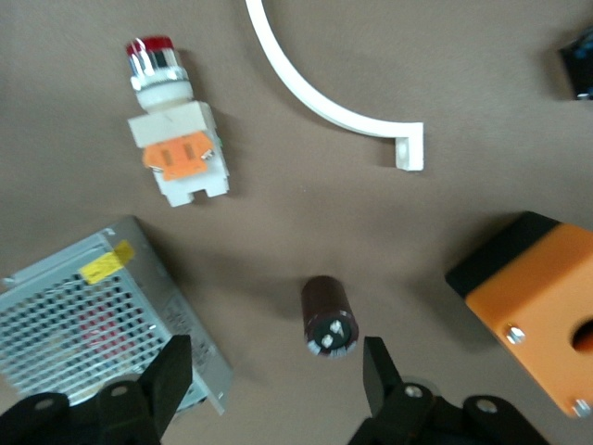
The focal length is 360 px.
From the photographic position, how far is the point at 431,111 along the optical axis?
0.666 feet

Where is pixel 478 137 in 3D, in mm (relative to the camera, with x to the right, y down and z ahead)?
(104, -52, 208)

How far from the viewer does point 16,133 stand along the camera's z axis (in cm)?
19.9

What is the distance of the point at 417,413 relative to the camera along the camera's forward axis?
9.9 centimetres

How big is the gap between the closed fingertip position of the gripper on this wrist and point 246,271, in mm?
74

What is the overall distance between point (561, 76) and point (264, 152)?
17.3 cm

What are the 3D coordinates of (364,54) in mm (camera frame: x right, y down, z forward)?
(35, -93, 193)

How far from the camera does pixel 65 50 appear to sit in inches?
7.42

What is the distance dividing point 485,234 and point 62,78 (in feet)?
0.858

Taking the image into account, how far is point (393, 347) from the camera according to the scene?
0.806 feet

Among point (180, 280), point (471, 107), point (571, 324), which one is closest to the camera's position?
point (571, 324)

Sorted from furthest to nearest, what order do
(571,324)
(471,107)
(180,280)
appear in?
1. (180,280)
2. (471,107)
3. (571,324)

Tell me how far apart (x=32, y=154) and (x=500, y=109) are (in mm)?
268

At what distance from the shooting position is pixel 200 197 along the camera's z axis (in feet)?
0.695

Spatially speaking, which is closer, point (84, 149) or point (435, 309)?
point (84, 149)

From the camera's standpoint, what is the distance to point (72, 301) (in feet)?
0.617

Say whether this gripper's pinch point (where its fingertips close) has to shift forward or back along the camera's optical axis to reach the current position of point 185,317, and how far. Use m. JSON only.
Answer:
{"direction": "forward", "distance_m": 0.054}

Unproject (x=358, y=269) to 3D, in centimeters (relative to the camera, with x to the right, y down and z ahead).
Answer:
(3.7, 2.7, 22.8)

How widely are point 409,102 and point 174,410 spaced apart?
189mm

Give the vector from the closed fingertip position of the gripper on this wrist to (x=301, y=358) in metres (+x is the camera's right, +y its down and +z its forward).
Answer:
(0.012, 0.028, 0.081)

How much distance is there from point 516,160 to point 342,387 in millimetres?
187

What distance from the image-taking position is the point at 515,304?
0.174 meters

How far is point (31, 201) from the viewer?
0.690ft

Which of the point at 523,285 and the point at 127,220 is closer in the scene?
the point at 523,285

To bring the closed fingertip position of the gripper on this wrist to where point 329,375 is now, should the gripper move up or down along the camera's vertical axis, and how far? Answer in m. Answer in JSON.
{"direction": "down", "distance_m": 0.042}

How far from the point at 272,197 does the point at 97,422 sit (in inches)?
5.51
